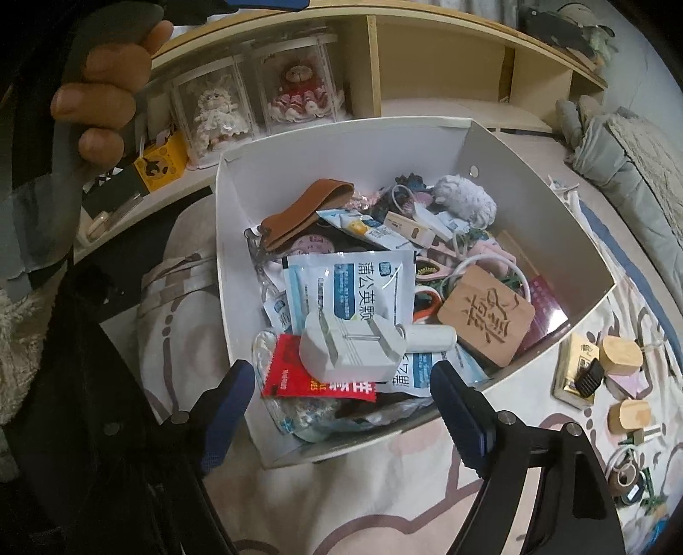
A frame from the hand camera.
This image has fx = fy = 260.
Prompt: Say the depth of the open white cardboard box located at (534, 205).
Response: approximately 21.9 cm

Prompt: Say the depth of pixel (287, 457).
Response: approximately 11.8 cm

Prompt: Say the depth of pixel (384, 422).
Response: approximately 12.6 cm

Prompt: Say the depth of pixel (478, 439).
Response: approximately 6.3 cm

Prompt: Say the depth of pixel (199, 94).
Response: approximately 34.1 cm

Prompt: Say the depth of pixel (191, 200).
Response: approximately 43.6 cm

Prompt: So how far away from us is pixel (413, 185) in this picture?
Response: approximately 30.1 cm

